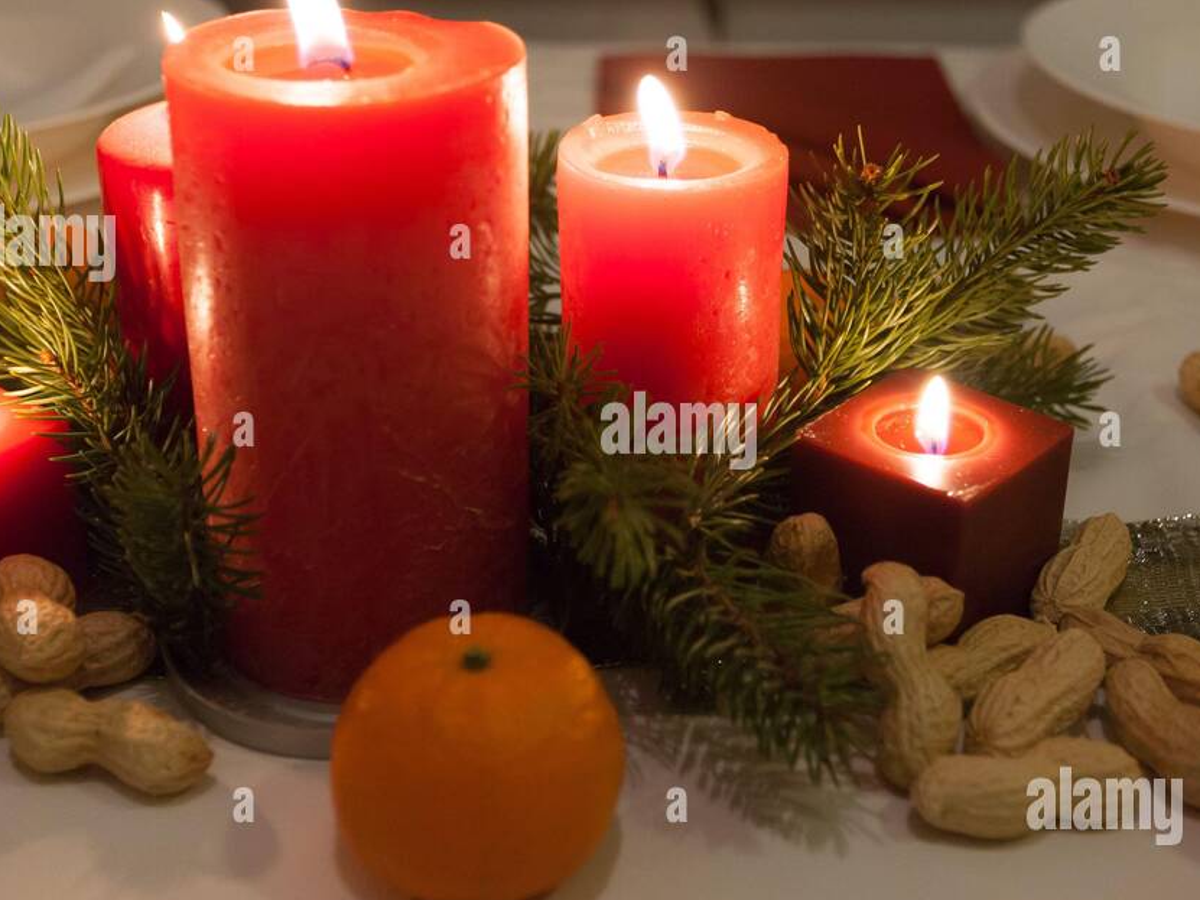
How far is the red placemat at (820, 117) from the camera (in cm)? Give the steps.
Edges: (594, 98), (1005, 155)
Physical size: about 25.1 cm
Size in pixels = sqrt((1005 - 594)^2 + (155 - 98)^2) = 415 px
Focal length: about 1670 px
Depth = focal length * physical size / size in pixels = 1670 * 25.1 / 415 = 101.0 cm
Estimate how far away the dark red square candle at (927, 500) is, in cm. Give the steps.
Edges: (789, 450), (1060, 542)
Physical size: about 9.6 cm
Size in pixels = sqrt((1060 - 789)^2 + (542 - 450)^2) = 286 px
Depth = focal length * physical size / size in pixels = 1670 * 9.6 / 286 = 56.1 cm
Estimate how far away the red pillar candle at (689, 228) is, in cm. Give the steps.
Edges: (655, 76), (655, 402)
Physical size: about 10.7 cm
Size in pixels = 402 - 76 = 326 px
Depth = focal length * physical size / size in pixels = 1670 * 10.7 / 326 = 54.8 cm
